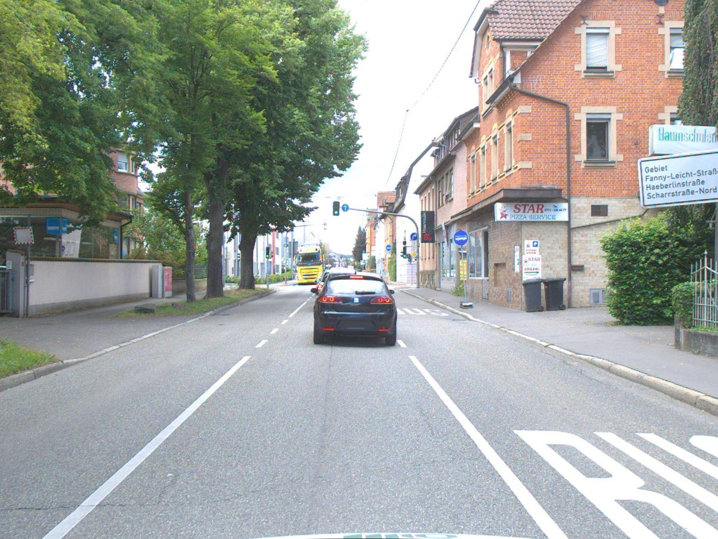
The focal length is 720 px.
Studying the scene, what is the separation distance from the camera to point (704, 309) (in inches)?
513

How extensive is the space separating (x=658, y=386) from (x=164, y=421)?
21.7ft

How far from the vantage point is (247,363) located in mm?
11931

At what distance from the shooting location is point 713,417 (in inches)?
317

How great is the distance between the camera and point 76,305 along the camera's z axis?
2650 centimetres

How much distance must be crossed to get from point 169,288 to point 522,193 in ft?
68.8

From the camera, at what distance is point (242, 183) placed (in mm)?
39069

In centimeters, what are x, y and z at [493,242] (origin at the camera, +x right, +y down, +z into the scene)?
(559, -108, 3002)

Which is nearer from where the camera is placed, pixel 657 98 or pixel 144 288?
pixel 657 98

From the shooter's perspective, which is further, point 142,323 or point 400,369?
point 142,323

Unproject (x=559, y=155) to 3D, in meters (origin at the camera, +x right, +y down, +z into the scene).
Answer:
(7.03, -3.80, 25.36)

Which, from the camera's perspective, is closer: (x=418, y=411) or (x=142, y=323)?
(x=418, y=411)

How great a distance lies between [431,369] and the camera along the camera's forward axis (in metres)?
11.2

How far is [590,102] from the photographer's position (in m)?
25.4

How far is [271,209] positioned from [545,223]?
2079 cm

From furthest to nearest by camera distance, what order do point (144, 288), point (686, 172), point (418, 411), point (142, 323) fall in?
point (144, 288), point (142, 323), point (686, 172), point (418, 411)

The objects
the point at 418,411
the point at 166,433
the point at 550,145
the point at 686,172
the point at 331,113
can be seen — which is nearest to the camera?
the point at 166,433

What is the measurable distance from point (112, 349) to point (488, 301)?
64.5 feet

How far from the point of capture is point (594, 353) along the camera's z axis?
13234mm

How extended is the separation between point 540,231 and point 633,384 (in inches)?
607

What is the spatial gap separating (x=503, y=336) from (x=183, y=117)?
16.3m

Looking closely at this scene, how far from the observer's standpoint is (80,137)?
66.0 ft

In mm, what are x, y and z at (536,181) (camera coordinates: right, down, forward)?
(6219, -2946, 25330)
